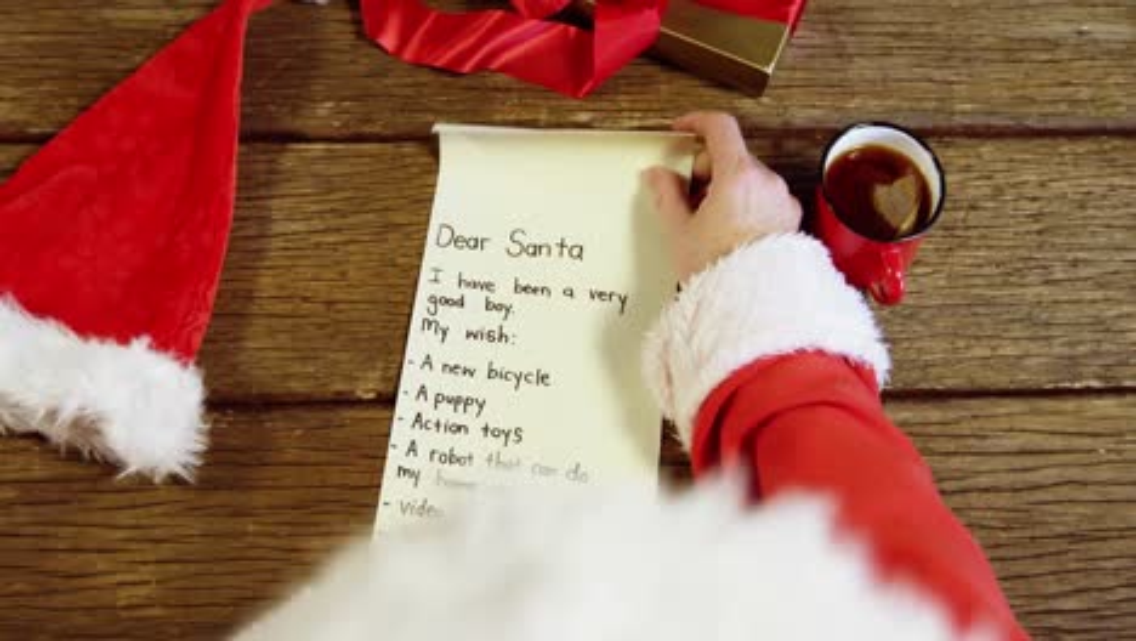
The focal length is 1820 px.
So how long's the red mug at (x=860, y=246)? 10.6 centimetres
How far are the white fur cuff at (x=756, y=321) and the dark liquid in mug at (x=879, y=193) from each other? 12.6 centimetres
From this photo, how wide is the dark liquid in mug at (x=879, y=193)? 7.1 centimetres
